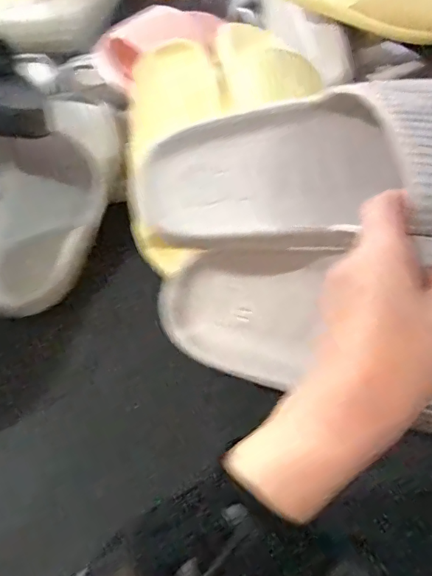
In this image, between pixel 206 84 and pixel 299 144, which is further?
pixel 206 84

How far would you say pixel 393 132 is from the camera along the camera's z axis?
25.5cm

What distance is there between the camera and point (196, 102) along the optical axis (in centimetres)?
48.2

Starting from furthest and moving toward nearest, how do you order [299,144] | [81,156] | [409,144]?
[81,156], [299,144], [409,144]

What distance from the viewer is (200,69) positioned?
19.16 inches

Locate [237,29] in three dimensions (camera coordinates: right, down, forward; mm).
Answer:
(23, -293, 526)

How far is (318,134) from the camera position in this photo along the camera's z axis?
303 mm

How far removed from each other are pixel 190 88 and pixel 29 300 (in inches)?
10.07

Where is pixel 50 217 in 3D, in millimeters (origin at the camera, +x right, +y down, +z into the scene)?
(-137, -60, 415)

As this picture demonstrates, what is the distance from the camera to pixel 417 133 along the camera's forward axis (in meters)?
0.265

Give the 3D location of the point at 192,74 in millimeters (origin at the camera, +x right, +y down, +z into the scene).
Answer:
(-24, -219, 484)

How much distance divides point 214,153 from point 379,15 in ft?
1.444

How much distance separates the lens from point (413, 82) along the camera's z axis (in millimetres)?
298

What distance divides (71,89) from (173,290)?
0.366 m

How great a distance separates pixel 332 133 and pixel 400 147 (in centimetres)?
5.6

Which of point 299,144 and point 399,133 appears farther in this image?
point 299,144

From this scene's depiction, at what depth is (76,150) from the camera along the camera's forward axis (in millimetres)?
436

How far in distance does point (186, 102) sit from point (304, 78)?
0.120m

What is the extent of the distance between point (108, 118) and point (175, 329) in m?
0.272

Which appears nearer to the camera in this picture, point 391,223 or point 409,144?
point 391,223

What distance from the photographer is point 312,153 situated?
30.8 cm

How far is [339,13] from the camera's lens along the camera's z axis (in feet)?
1.777

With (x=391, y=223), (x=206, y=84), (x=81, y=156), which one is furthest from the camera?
(x=206, y=84)
